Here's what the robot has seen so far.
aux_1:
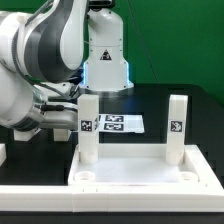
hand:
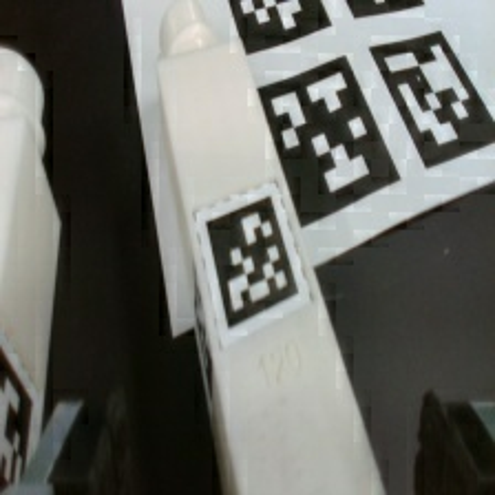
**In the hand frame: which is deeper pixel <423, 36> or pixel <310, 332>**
pixel <423, 36>

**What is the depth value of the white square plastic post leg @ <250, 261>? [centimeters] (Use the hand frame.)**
9.4

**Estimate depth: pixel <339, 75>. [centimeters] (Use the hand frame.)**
16.9

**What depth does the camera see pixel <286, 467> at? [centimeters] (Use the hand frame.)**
7.6

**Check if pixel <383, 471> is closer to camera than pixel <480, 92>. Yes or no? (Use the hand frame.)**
yes

